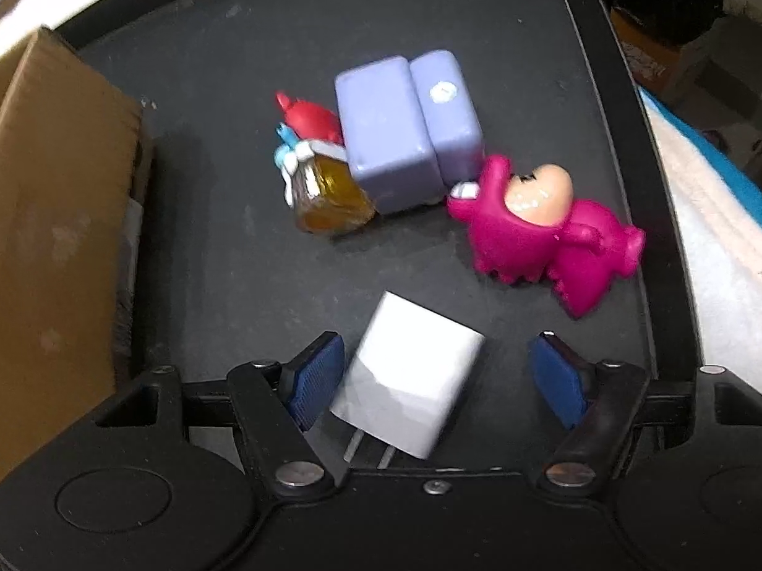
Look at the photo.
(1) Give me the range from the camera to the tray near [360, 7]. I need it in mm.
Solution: 228 millimetres.
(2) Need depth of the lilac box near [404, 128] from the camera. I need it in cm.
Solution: 14.9 centimetres.
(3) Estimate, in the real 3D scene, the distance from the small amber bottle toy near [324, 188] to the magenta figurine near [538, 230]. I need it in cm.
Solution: 7.5 centimetres.
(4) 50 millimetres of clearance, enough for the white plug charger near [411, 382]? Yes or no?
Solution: Yes.
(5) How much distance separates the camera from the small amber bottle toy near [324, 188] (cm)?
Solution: 16.0 centimetres.
